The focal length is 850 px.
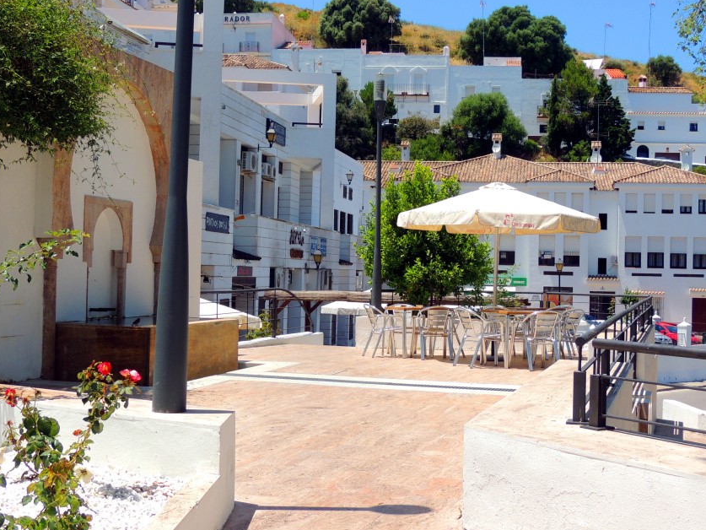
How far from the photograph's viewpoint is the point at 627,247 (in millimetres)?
59986

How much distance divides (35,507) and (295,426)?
3.46 meters

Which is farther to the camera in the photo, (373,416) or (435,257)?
(435,257)

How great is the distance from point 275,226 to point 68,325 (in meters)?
26.3

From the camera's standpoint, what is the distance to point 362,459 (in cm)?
654

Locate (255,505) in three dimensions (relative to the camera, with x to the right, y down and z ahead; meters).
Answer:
(-0.62, 1.53, 5.41)

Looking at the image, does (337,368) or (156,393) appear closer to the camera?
(156,393)

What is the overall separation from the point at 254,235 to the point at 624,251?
35.0m

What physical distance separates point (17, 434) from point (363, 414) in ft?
12.5

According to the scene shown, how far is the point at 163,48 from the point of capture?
96.7 ft

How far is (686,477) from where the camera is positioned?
4116 millimetres

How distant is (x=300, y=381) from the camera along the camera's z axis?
10.7 meters

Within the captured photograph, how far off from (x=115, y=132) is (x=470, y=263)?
45.7 feet

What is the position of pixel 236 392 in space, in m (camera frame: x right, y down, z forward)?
(-1.32, 1.45, 9.65)

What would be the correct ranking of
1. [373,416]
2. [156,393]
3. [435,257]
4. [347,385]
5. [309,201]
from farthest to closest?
1. [309,201]
2. [435,257]
3. [347,385]
4. [373,416]
5. [156,393]

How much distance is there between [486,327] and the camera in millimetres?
12880

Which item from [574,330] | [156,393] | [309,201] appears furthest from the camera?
[309,201]

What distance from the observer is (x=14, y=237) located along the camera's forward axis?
9231 mm

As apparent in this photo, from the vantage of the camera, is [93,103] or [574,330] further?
[574,330]

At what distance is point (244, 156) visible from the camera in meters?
33.6

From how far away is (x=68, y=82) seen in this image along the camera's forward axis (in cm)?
808

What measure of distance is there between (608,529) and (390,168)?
179 feet

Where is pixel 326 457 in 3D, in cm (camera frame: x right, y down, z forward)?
(-20, 149, 658)
